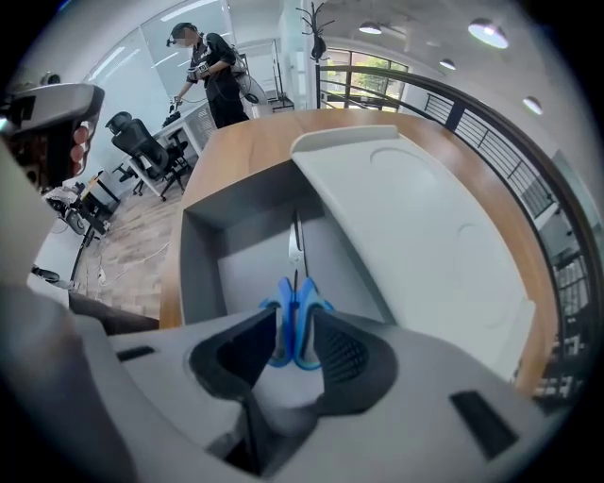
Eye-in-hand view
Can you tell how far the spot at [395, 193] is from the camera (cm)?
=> 8.9 centimeters
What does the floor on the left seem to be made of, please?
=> It seems to be made of wood or wood-look planks.
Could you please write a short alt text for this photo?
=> A fisheye view of a gripper at work over a table in a bright indoor space.
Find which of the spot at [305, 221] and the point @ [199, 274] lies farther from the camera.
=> The spot at [305, 221]
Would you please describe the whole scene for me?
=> A gripper is holding blue-handled scissors over an open grey box on a wooden table, with a white lid-like piece lying beside it. In the background, a person in dark clothing stands at a desk near a black office chair. A dark railing runs along the right side, and round lights hang from the ceiling.
